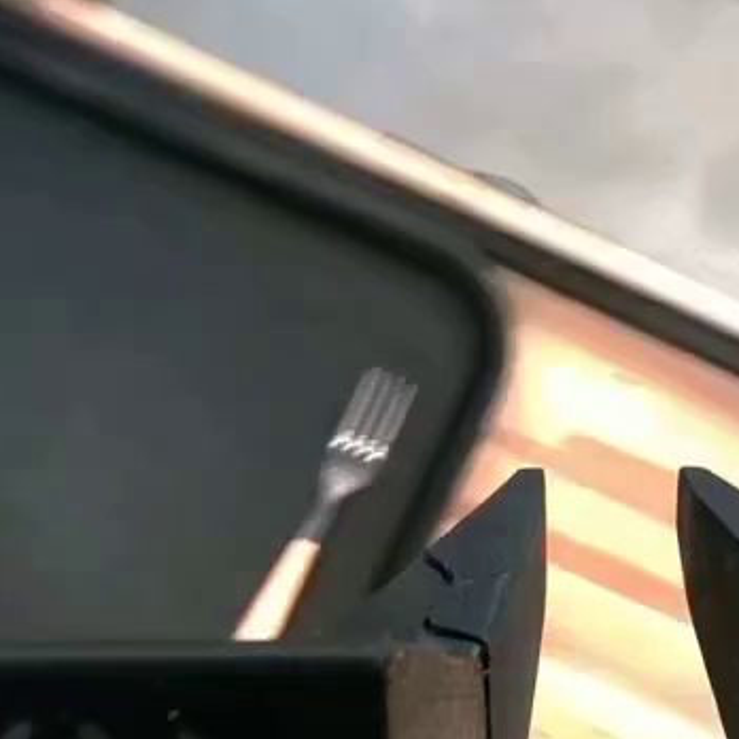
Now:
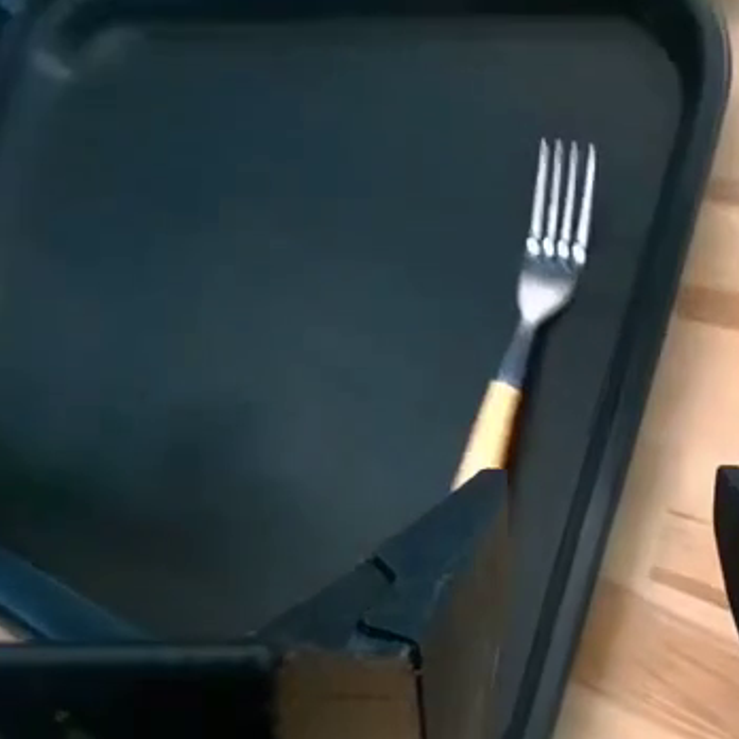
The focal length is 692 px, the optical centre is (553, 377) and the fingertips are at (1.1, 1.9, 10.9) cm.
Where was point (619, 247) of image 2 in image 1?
[406, 456]
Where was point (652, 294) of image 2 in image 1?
[435, 493]
